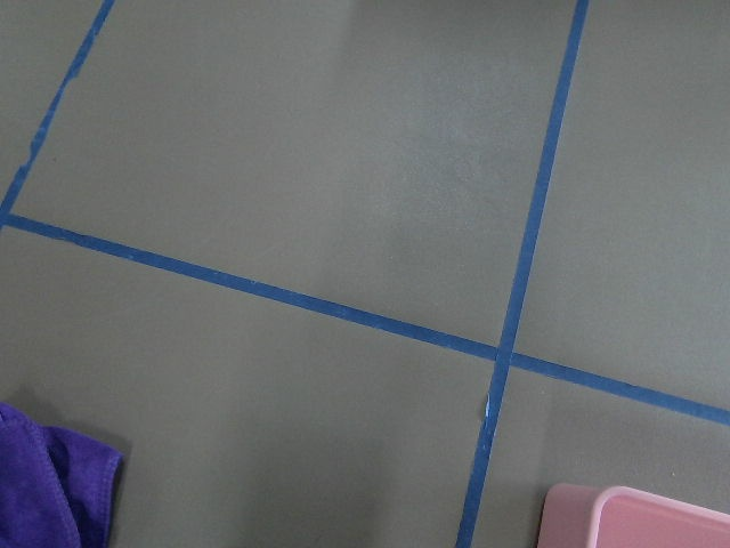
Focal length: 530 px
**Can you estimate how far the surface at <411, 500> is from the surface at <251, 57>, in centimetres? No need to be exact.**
Roughly 37 cm.

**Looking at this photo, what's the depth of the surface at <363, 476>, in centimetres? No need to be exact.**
The surface at <363, 476> sits about 36 cm away.

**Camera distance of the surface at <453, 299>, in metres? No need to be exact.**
Somewhere near 0.39 m.

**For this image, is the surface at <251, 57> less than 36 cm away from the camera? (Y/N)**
N

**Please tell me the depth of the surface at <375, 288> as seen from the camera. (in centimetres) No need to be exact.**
40 cm.

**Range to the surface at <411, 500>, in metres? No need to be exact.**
Approximately 0.36 m.

